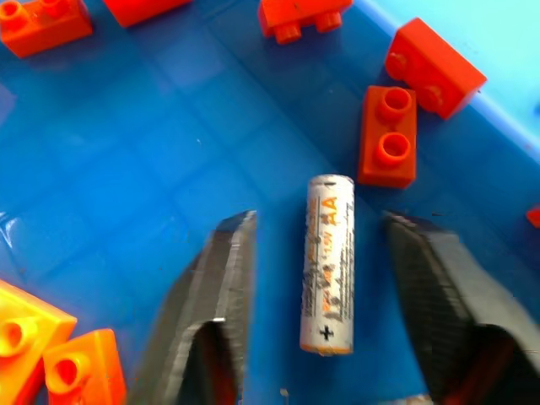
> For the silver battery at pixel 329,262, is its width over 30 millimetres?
no
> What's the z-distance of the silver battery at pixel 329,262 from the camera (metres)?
0.094 metres
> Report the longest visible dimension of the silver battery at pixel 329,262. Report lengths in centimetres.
5.1 centimetres
